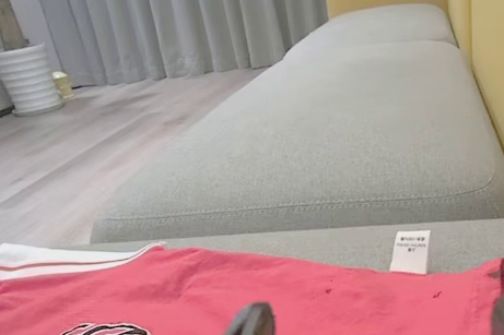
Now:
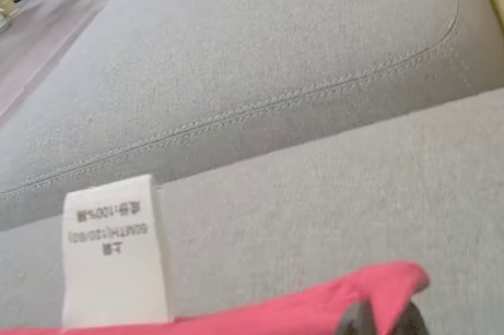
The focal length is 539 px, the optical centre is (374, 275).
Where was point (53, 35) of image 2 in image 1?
[105, 123]
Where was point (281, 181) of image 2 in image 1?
[395, 235]
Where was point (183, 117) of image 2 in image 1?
[292, 197]
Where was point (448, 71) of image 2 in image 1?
[484, 208]
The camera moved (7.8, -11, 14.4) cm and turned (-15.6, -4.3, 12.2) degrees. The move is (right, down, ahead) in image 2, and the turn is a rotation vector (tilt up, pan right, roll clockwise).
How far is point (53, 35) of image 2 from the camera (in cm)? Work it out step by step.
In image 1: (105, 123)
Lens distortion: too large to triangulate
Depth by eye ≈ 242.8 cm
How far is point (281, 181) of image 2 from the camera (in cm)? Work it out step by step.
In image 1: (395, 235)
Lens distortion: small
Without the rotation = (395, 235) rotated by (15.6, 4.3, -12.2) degrees = (412, 73)
Parallax in x = 412 - 281 = 131 px
Pixels from centre = 412 - 374 = 38 px
Depth = (focal length * move right - pixels from centre * move ahead) / parallax = (539 * 7.8 - 38 * 14.4) / 131 = (4204.2 - 547.2) / 131 = 3657 / 131 = 27.9 cm
